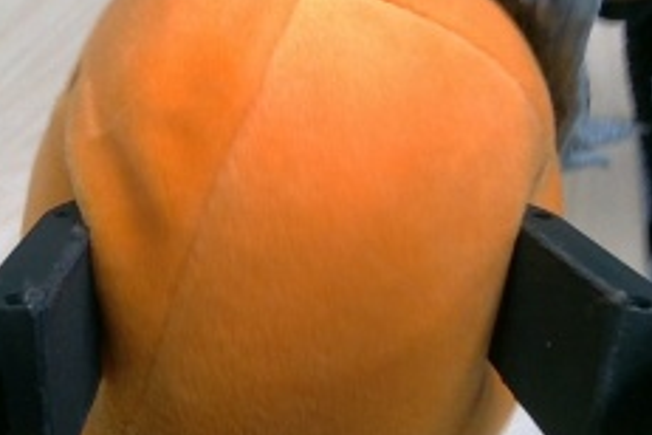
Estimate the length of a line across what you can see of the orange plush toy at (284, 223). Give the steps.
True size ≈ 5.9 cm
Endpoints: (88, 223), (517, 223)
Size in pixels = 517 - 88 = 429 px
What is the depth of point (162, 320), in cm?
7.8
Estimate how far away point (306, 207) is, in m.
0.07
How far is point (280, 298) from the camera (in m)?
0.08
